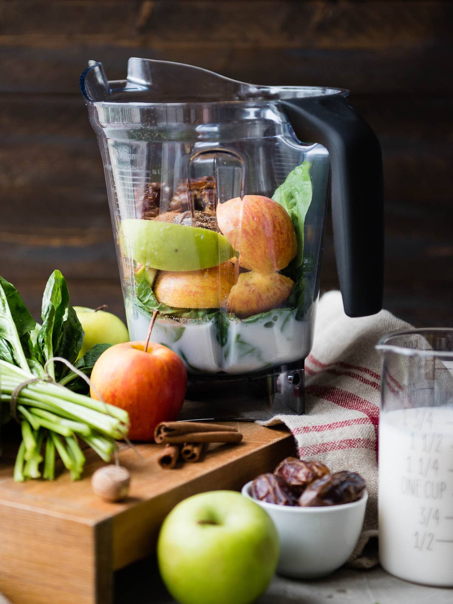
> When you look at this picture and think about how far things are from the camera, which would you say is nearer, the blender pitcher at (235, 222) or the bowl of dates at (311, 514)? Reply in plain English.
When the blender pitcher at (235, 222) and the bowl of dates at (311, 514) are compared by distance to the camera, the closer is the bowl of dates.
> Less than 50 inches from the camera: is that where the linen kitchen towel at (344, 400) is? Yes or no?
yes
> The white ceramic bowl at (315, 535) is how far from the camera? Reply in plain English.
From the viewpoint of this photo, the white ceramic bowl at (315, 535) is 25.7 inches away.
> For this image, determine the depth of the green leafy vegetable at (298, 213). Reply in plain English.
From the lens, the green leafy vegetable at (298, 213) is about 31.3 inches away.
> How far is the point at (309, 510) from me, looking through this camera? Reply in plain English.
Measured from the camera, the point at (309, 510) is 25.6 inches away.
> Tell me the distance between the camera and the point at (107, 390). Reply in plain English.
The point at (107, 390) appears at a camera distance of 29.3 inches.
